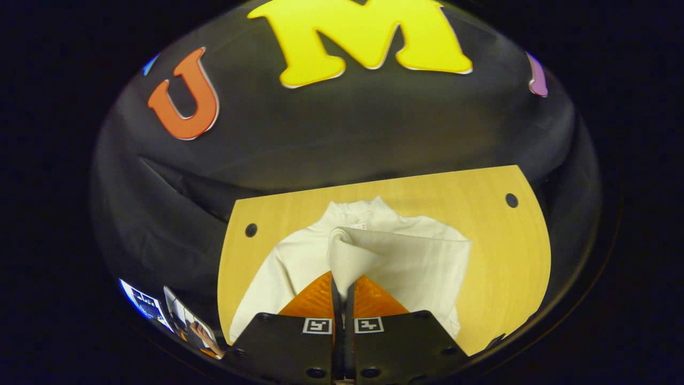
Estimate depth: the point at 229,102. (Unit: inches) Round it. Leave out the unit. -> 11
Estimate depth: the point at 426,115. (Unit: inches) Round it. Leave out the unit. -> 13
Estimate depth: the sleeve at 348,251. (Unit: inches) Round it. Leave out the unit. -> 5
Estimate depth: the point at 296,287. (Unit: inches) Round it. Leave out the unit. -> 14
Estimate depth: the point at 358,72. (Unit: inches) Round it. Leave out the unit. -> 10
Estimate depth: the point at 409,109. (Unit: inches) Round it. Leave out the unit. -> 13
